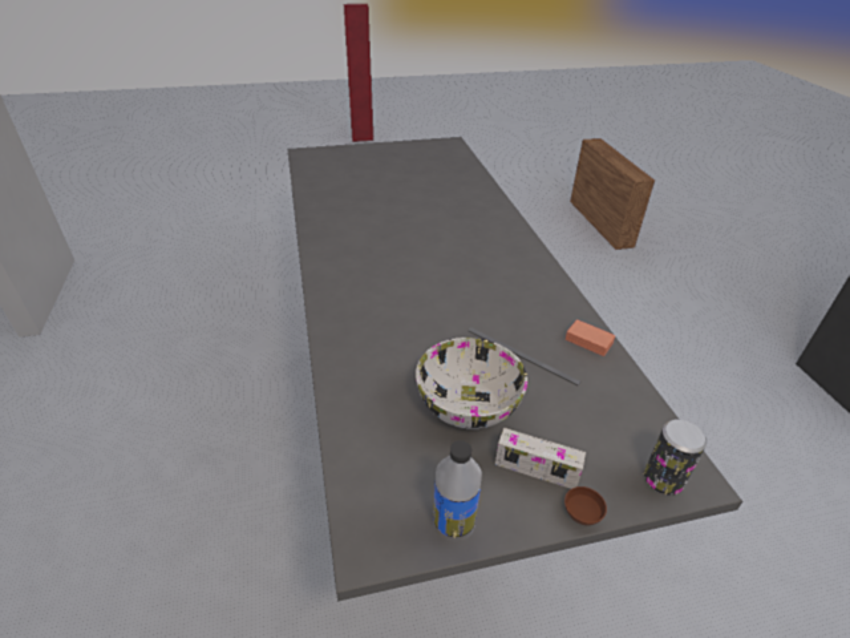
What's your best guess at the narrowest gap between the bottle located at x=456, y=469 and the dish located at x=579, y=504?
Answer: 14.7 cm
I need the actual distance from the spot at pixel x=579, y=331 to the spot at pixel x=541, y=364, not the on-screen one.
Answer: 13.1 cm
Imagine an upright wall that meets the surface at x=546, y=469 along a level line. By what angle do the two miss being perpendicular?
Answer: 90°
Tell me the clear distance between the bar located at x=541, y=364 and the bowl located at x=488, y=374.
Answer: 10.0 cm
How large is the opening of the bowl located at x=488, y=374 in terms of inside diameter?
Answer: 19.7 cm
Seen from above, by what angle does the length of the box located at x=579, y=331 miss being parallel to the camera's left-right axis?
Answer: 36°
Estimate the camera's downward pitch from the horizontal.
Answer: 39°
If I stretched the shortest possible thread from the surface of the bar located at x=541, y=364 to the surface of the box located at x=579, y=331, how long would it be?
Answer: 10.2 cm
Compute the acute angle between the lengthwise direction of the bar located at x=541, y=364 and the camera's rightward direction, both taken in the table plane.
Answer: 38°
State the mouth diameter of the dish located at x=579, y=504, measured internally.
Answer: 6.3 cm
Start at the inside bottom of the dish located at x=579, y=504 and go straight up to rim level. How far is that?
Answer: 1.4 cm
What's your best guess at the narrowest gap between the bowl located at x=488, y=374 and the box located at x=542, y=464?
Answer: 1.7 cm
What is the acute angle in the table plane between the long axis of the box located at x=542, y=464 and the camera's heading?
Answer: 70°
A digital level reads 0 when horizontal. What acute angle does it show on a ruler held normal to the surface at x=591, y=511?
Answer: 89°
